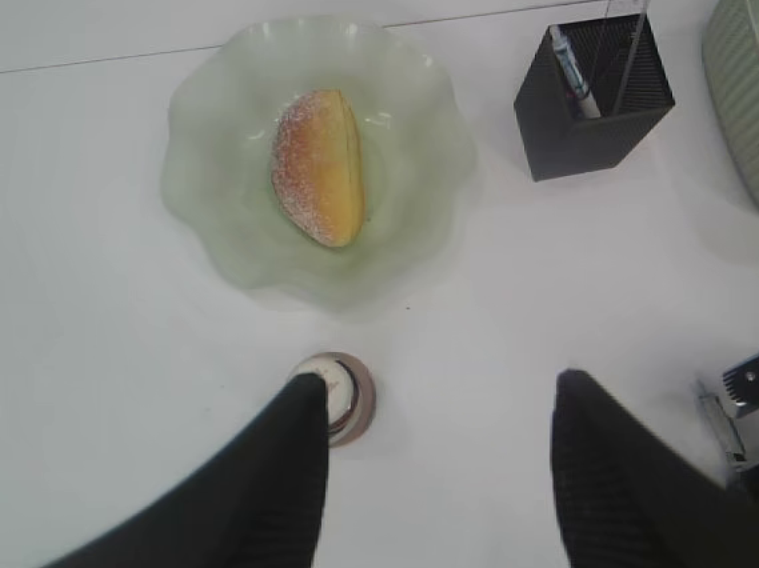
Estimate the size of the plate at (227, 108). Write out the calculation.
Actual size ≈ 20.7 cm
Opposite edges: (169, 128), (458, 186)
Apparent size = √((458 - 169)² + (186 - 128)²) = 295 px
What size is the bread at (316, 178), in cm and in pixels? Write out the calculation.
Actual size ≈ 11.0 cm
Opposite edges: (310, 92), (322, 243)
Apparent size = √((322 - 310)² + (243 - 92)²) = 151 px
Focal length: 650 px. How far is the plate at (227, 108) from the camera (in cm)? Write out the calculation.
Depth = focal length × actual size / apparent size = 650 × 20.7 / 295 = 45.6 cm
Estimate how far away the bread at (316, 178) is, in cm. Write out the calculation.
Depth = focal length × actual size / apparent size = 650 × 11.0 / 151 = 47.4 cm
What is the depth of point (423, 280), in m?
0.500
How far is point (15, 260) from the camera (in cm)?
48.2
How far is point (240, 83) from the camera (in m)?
0.490
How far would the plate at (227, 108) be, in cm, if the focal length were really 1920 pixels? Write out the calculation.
Depth = focal length × actual size / apparent size = 1920 × 20.7 / 295 = 134.7 cm
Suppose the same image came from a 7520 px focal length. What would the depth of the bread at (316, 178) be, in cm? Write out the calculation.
Depth = focal length × actual size / apparent size = 7520 × 11.0 / 151 = 547.8 cm
